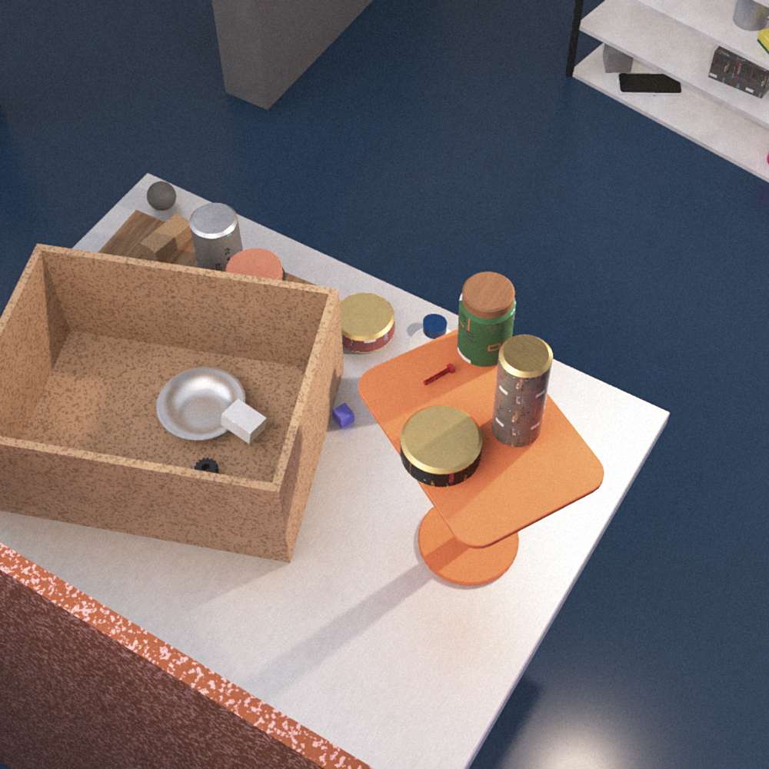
Which lies at a shorter distance from the camera: the ball at pixel column 161, row 195 or point column 614, row 547?
the ball at pixel column 161, row 195
Which lies at a shorter distance from the camera: point column 244, row 1 or the bowl at pixel column 198, row 402?
the bowl at pixel column 198, row 402
Which lies at a shorter distance from the camera: the box at pixel column 166, row 238 or point column 73, row 485?
point column 73, row 485
Is it the case that point column 152, row 89 is closer to the camera than point column 283, row 697? Return a boolean.
false
Tell me the distance from the viewpoint to the cube at pixel column 343, row 415.
1.62m
Using depth, how far is the bowl at pixel column 198, row 402 from the ball at pixel column 161, row 195?
0.36m
